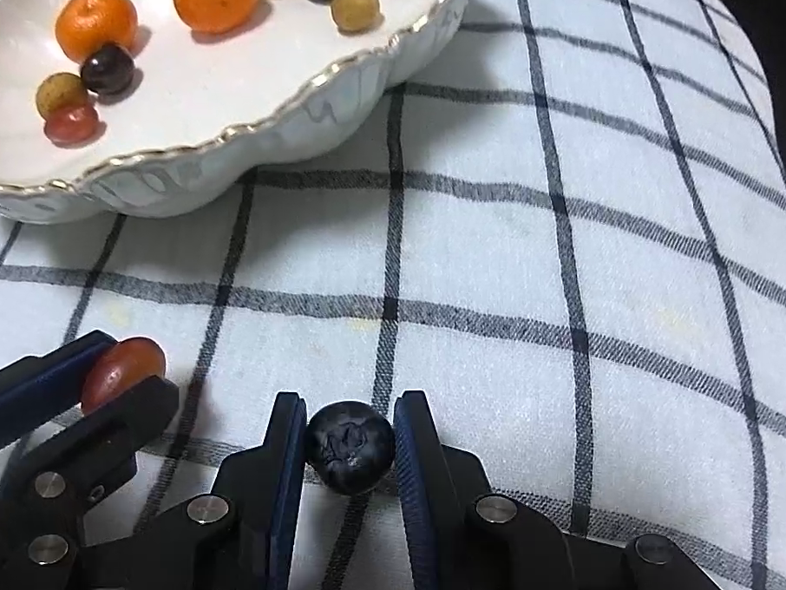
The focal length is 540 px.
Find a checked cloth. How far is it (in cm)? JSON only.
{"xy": [560, 235], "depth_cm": 17.2}
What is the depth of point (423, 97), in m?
0.217
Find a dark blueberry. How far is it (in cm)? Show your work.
Pixel: (348, 439)
Opposite edges: (319, 475), (379, 415)
Size in the image = √((379 - 319)² + (475 - 415)²) = 85 px
Actual size ≈ 1.9 cm
Depth = focal length · actual size / size in the image = 540 · 1.9 / 85 = 12.1 cm
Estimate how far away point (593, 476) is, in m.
0.129
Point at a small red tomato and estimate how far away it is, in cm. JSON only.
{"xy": [135, 357], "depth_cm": 13.4}
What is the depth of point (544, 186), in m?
0.183
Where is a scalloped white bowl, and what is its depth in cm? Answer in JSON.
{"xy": [199, 149], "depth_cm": 13.7}
